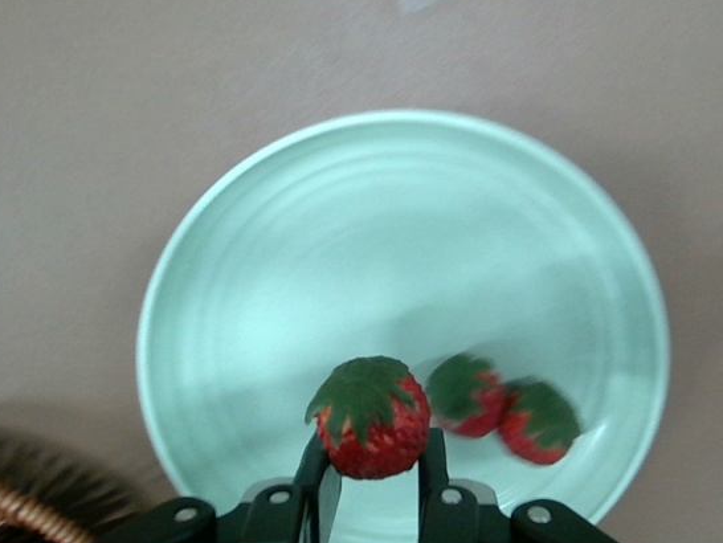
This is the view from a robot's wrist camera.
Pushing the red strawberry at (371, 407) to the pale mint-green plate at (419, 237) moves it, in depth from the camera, farther
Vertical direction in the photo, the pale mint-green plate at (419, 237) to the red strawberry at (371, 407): down.
